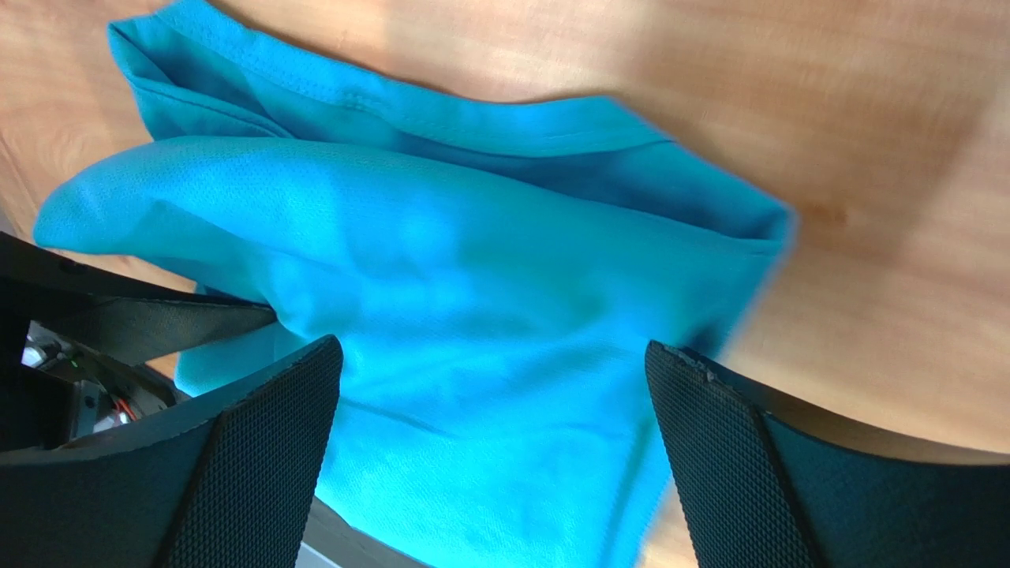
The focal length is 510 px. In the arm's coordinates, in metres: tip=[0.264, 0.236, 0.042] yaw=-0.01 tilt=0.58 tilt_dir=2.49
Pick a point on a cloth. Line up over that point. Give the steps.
Cloth: pixel (503, 239)
Going straight down, the gripper lands at: (510, 324)
Offset right in the picture: about -0.001 m
Offset up in the picture: about 0.029 m
Picture right, in the arm's axes = (cos(yaw), sin(yaw)) = (cos(-0.01), sin(-0.01)) = (1.000, -0.010)
Picture up, in the arm's axes = (-sin(yaw), cos(yaw)) = (0.010, 1.000)
Move = offset right * picture right + offset up * picture up = -0.001 * (1.000, -0.010) + 0.029 * (0.010, 1.000) = (-0.001, 0.029) m
New position = tip + move = (0.264, 0.236) + (-0.001, 0.029) = (0.263, 0.265) m
Distance to move = sqrt((-0.001)^2 + 0.029^2) = 0.029 m
Lined up before the move (within 0.02 m)? 0.029 >= 0.02, so no
